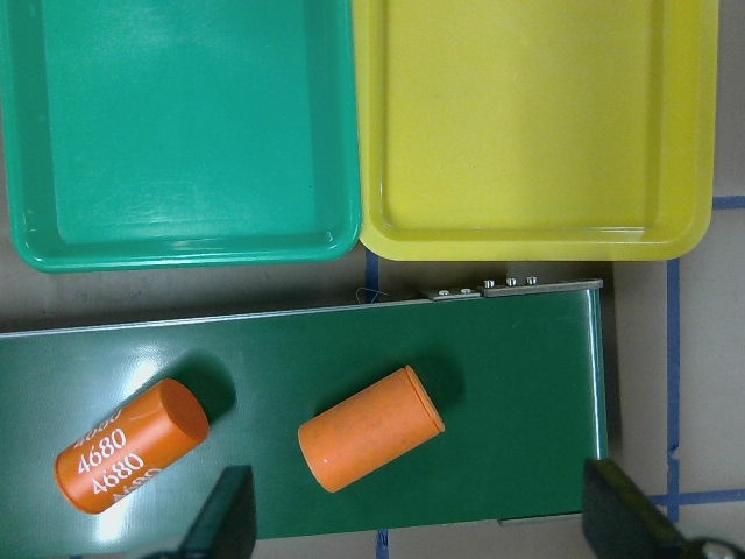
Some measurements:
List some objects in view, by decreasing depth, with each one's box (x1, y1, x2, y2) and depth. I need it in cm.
1. yellow plastic tray: [354, 0, 718, 260]; 41.1 cm
2. green plastic tray: [0, 0, 361, 271]; 40.2 cm
3. orange cylinder: [298, 366, 445, 493]; 33.1 cm
4. orange cylinder: [55, 378, 210, 514]; 32.7 cm

